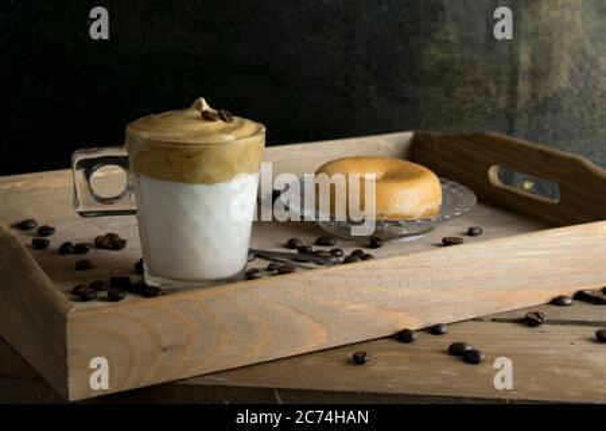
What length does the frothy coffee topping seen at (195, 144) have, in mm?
Roughly 78 mm
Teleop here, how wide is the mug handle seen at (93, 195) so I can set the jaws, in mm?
Roughly 35 mm
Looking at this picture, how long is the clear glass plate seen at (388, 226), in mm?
Roughly 125 mm
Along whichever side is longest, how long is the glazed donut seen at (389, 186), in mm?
Roughly 84 mm
